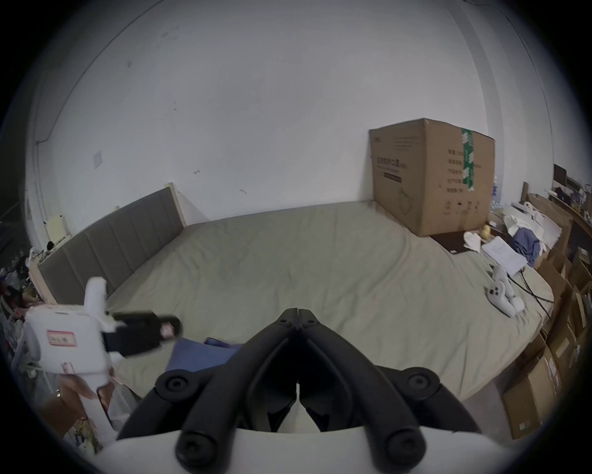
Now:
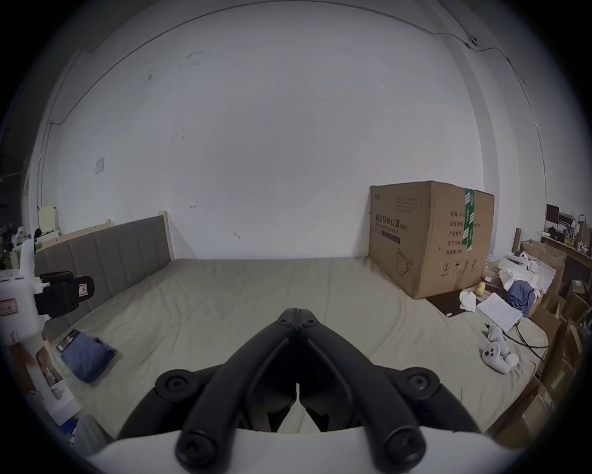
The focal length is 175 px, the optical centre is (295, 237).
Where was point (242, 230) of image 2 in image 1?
[247, 186]
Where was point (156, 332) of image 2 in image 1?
[178, 288]
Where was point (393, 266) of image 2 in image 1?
[396, 205]
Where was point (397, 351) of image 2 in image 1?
[401, 281]
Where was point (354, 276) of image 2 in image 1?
[359, 216]
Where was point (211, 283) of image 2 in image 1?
[224, 237]
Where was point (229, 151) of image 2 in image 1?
[224, 114]
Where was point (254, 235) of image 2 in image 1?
[260, 189]
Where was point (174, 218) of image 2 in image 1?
[181, 187]
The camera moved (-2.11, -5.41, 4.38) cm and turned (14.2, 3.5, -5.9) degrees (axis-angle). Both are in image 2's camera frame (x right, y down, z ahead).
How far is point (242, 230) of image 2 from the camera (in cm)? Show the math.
In image 1: (247, 186)
Lens distortion: small
Corrected for the turn = (247, 186) rotated by (-14.2, -3.5, 5.9) degrees = (241, 225)
Parallax in y = 225 - 230 = -5 px, too small to triangulate
Depth: about 115.7 cm
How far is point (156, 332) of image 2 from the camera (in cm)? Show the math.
In image 1: (178, 288)
Lens distortion: too large to triangulate
Depth: about 41.4 cm
